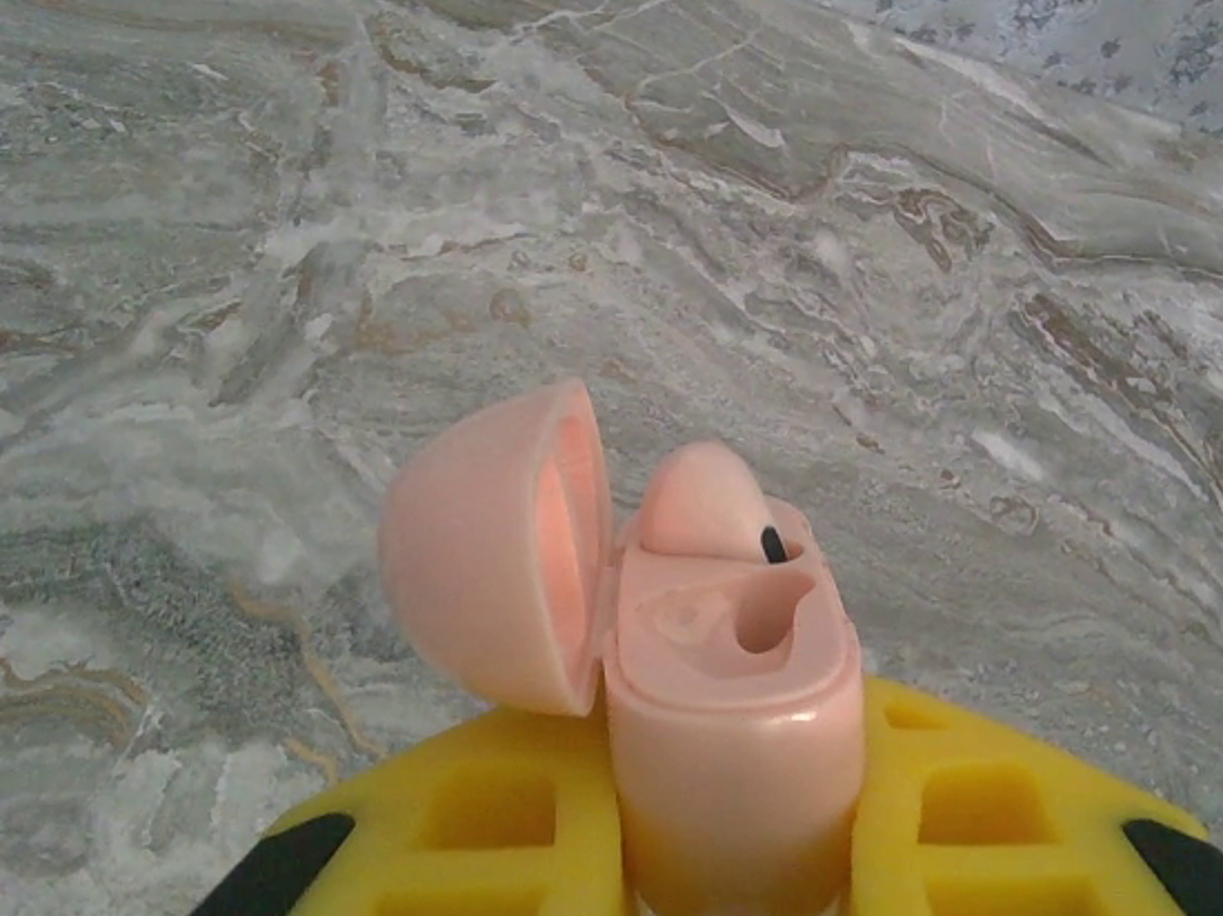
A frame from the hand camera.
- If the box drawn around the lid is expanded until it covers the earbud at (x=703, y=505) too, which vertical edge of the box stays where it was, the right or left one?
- Left.
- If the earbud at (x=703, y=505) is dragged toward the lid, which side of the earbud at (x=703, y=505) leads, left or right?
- Left.
